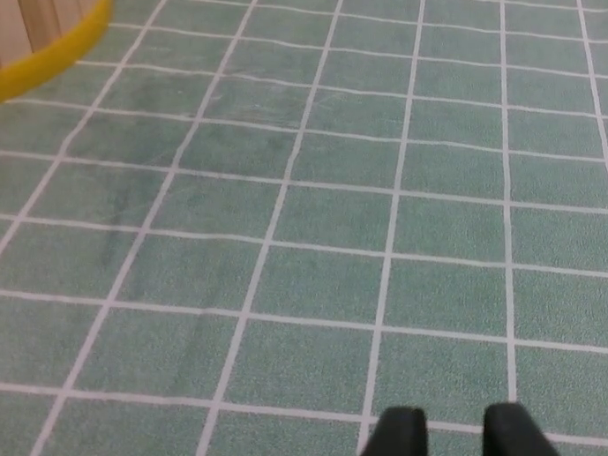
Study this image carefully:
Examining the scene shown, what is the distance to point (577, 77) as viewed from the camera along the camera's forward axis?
0.389m

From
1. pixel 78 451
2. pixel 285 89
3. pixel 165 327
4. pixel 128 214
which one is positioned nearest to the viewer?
pixel 78 451

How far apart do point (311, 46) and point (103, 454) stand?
0.246 m

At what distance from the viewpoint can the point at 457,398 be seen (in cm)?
24.4

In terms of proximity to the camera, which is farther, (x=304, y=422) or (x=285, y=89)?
(x=285, y=89)

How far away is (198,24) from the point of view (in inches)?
16.95

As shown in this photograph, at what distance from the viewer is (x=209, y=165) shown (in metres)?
0.338

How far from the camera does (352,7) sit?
44.6 cm

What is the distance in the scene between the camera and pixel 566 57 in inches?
15.91

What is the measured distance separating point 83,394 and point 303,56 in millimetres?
217

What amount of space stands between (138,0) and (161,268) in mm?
212

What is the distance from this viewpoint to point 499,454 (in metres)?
0.094

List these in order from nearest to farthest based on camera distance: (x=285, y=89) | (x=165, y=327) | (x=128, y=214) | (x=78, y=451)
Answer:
(x=78, y=451), (x=165, y=327), (x=128, y=214), (x=285, y=89)

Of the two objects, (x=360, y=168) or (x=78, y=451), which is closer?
(x=78, y=451)

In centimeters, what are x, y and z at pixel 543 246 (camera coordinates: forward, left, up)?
(29.5, -9.0, -0.7)

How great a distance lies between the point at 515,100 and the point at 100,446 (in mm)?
244

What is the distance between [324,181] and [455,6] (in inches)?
6.92

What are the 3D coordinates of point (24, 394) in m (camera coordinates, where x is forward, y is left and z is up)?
(0.251, 0.083, -0.050)

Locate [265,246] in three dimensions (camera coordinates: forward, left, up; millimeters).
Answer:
(299, 14, -7)

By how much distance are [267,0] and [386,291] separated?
23.1 centimetres

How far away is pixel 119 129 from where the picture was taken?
0.358 m

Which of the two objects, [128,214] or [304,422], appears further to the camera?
[128,214]

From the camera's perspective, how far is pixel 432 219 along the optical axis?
309mm
